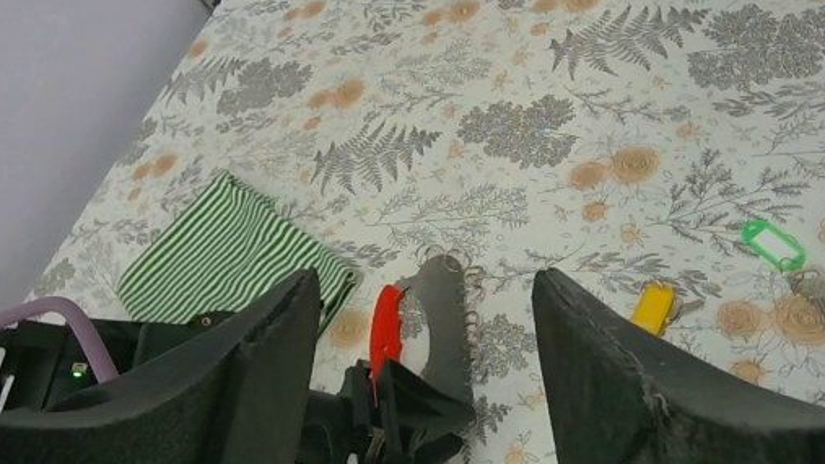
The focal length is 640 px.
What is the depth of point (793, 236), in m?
0.456
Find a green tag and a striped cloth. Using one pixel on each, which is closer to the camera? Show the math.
Green tag: at (762, 235), depth ≈ 46.5 cm
Striped cloth: at (226, 249), depth ≈ 68.4 cm
Compare the depths: 46.5 < 68.4
Closer to the camera: green tag
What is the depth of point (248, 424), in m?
0.092
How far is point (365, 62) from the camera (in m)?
0.791
